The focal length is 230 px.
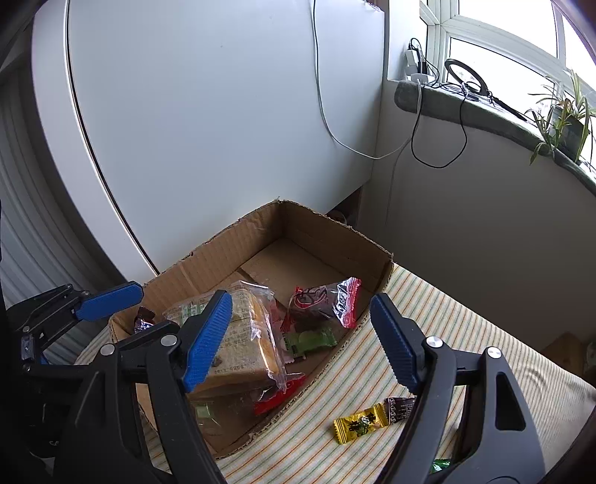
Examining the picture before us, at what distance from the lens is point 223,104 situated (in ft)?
0.766

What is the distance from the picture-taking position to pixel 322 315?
7.40 inches

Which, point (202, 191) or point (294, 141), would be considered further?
point (294, 141)

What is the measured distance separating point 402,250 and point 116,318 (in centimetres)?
75.3

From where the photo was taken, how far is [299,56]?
269 mm

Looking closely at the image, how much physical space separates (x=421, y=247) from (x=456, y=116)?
0.404 meters

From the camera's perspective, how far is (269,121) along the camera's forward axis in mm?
300

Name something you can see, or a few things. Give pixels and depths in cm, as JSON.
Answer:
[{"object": "yellow candy", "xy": [360, 423], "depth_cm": 14.3}, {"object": "striped cloth", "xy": [447, 313], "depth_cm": 22.1}, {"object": "cardboard box", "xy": [238, 238], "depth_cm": 26.5}, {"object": "bread pack", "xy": [242, 346], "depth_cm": 14.9}]

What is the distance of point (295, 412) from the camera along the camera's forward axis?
16.1 centimetres

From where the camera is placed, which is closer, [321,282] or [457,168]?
[321,282]

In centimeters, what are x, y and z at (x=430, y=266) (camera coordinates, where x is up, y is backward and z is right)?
(-9.8, -64.6, 41.9)

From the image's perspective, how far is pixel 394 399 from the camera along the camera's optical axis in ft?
0.525

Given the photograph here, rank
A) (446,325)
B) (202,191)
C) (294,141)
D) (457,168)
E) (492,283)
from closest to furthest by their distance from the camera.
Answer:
(446,325)
(202,191)
(294,141)
(457,168)
(492,283)

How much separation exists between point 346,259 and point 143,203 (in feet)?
0.793

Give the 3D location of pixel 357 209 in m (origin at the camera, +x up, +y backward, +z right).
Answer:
(0.089, -0.759, 0.196)

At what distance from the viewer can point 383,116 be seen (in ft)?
1.718

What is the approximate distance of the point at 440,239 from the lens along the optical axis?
0.577 m

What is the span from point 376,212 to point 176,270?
2.074ft
